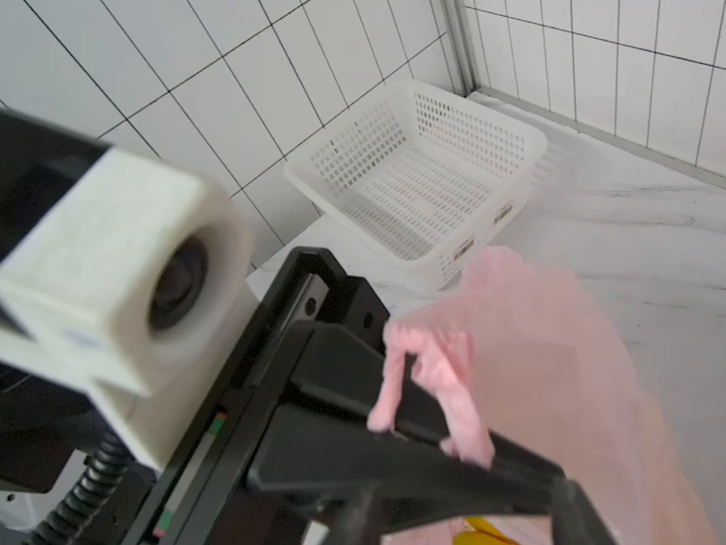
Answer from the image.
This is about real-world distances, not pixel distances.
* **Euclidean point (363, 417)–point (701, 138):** 26 in
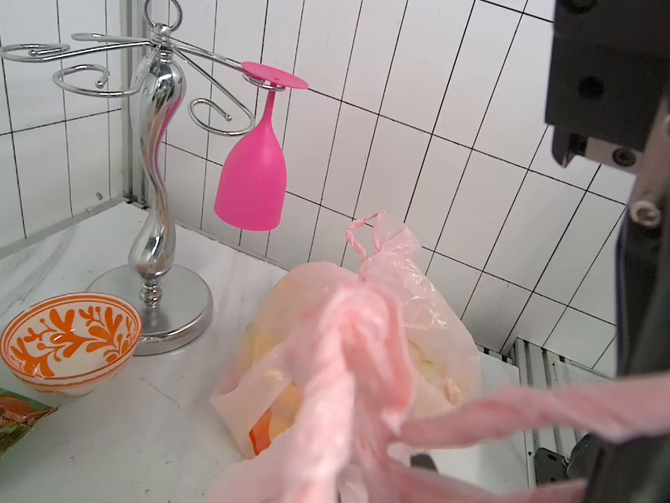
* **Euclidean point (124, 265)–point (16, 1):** 12 in
